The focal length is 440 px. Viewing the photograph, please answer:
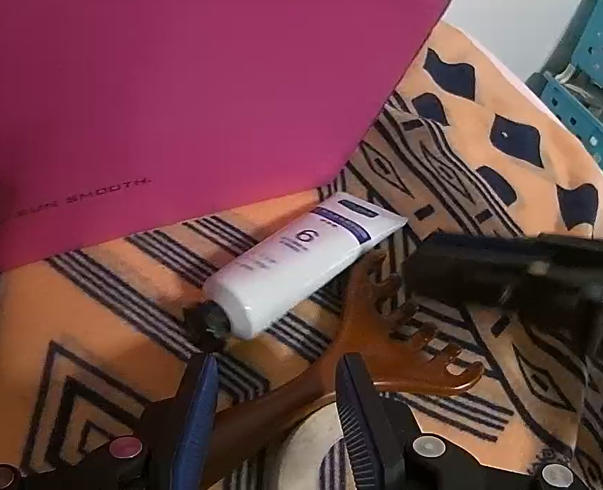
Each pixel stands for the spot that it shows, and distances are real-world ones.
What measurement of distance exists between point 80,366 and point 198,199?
7.5 cm

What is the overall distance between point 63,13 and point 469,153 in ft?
0.824

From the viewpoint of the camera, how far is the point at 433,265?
0.144 metres

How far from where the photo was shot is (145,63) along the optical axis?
9.5 centimetres

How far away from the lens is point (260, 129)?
14.3cm

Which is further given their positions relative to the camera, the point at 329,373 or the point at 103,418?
the point at 329,373

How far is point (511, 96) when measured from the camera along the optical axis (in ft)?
1.146

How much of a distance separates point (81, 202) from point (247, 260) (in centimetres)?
5.8

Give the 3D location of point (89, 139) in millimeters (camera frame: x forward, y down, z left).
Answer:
(105, -29, 57)

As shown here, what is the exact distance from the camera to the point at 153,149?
0.123 metres

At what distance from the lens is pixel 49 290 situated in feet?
0.435

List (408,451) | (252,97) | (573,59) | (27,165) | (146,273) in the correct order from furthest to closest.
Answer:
1. (573,59)
2. (146,273)
3. (252,97)
4. (27,165)
5. (408,451)

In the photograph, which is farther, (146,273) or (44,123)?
(146,273)

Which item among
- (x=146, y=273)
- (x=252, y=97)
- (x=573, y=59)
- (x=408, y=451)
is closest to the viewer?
(x=408, y=451)

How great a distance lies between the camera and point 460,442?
0.149 m

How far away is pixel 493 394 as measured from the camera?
166 millimetres

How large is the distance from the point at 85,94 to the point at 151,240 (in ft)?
0.248

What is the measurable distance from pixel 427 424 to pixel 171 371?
9.5cm

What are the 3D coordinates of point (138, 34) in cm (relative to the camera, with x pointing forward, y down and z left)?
(8.6, -4.8, 3.6)

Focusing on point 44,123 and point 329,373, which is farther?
point 329,373

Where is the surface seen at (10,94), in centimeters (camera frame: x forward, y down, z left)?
(7.8, -3.5, 6.5)

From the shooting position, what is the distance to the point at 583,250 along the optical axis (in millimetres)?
165

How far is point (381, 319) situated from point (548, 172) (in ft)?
0.739
